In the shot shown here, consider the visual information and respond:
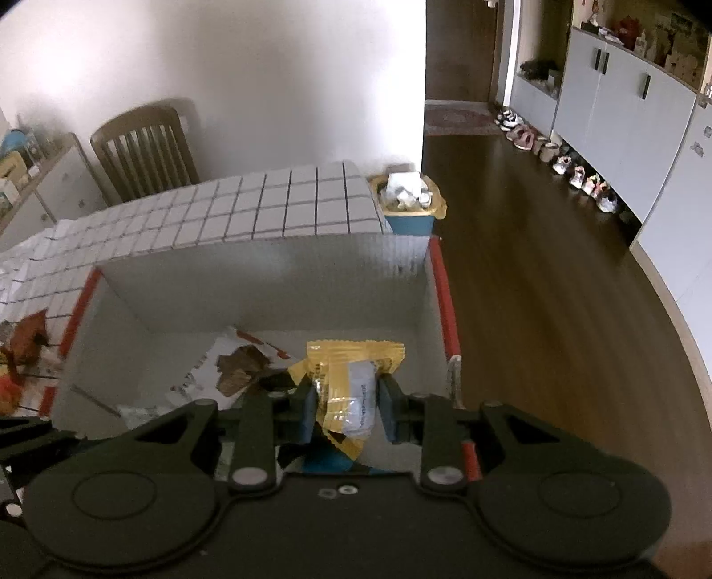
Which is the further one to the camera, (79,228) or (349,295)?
(79,228)

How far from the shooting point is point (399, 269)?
0.759ft

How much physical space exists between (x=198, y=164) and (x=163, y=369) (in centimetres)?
103.6

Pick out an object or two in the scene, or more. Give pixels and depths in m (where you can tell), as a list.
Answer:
- wooden chair (144, 149): 0.921 m
- orange-brown snack bag (26, 343)
- yellow packet (352, 382): 0.125 m
- blue bin (409, 204): 1.065 m

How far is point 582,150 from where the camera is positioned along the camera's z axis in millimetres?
1499

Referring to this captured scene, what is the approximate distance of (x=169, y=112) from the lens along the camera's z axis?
0.765 meters

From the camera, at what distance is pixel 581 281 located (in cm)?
121.1

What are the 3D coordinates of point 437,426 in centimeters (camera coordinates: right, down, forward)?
(2.2, 3.1, 7.8)

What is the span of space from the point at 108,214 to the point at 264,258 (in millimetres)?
455

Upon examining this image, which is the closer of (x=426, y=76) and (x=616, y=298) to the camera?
(x=616, y=298)

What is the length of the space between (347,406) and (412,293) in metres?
0.145

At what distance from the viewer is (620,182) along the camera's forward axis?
1245 millimetres

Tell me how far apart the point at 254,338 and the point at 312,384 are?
16.8 centimetres

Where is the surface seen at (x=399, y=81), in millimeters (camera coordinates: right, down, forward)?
(160, -719, 889)

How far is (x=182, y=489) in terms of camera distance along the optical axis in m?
0.048

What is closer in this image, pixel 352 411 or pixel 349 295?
pixel 352 411

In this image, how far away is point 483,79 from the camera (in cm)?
213.9

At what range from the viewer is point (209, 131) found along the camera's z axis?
0.954 metres
